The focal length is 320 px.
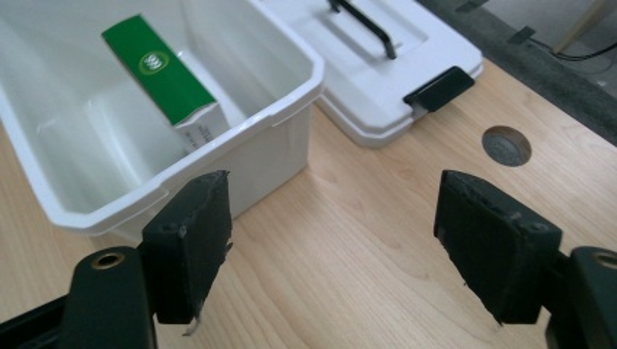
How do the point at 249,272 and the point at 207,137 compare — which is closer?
the point at 207,137

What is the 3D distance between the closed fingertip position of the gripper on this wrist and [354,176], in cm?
19.7

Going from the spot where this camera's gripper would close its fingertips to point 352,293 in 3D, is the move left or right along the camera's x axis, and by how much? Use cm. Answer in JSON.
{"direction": "right", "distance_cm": 2.8}

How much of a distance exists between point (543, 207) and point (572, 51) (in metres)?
1.261

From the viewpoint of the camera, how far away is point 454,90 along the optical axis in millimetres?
304

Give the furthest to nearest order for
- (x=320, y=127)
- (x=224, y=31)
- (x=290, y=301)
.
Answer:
(x=320, y=127)
(x=224, y=31)
(x=290, y=301)

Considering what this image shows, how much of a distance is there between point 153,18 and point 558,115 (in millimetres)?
443

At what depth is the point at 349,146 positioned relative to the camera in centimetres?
32.1

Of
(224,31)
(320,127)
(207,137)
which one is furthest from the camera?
(320,127)

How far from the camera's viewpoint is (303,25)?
0.358 meters

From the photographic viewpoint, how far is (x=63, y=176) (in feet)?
0.647

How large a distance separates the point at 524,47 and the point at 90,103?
1405 millimetres

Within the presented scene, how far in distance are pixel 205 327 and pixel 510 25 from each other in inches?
58.95

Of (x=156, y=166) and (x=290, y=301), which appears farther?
(x=156, y=166)

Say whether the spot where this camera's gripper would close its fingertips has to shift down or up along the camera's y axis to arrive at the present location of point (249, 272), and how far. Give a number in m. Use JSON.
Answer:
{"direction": "down", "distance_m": 0.077}

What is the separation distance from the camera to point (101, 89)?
0.341 meters

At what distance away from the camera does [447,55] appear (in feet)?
1.107

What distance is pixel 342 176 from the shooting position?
0.306m

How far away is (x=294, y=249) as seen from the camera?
276 mm

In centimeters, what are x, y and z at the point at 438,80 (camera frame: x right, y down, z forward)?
(12.8, -9.1, 30.8)

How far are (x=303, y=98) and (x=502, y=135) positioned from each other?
24.5 cm

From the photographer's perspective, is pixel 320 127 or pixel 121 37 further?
pixel 320 127

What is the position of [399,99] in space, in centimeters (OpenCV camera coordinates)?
(9.0, -7.4, 31.1)

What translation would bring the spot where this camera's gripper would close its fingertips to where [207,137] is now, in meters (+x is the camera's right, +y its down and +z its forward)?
(-0.066, -0.027, 0.067)

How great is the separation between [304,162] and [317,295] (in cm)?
11.7

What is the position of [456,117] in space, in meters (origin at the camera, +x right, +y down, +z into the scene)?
(0.158, -0.061, 0.336)

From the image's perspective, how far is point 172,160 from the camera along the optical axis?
12.29 inches
